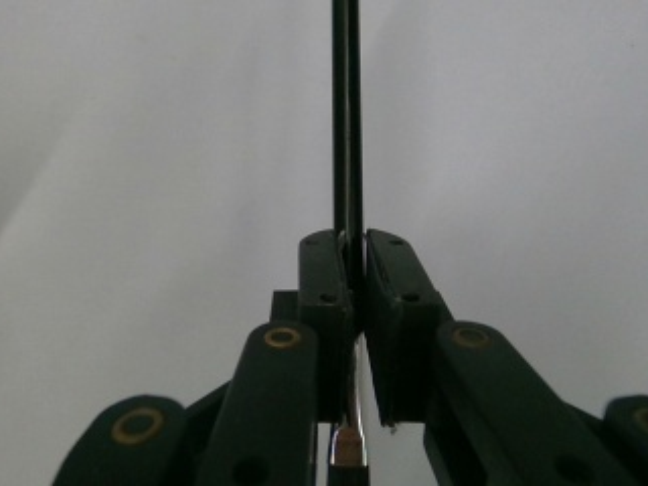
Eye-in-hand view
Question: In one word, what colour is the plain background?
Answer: Grey

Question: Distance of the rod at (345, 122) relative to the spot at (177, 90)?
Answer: 109 mm

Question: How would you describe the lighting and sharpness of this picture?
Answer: Dim and slightly soft

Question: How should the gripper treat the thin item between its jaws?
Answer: Keep a steady, gentle grip so it doesn't slip, twist or bend.

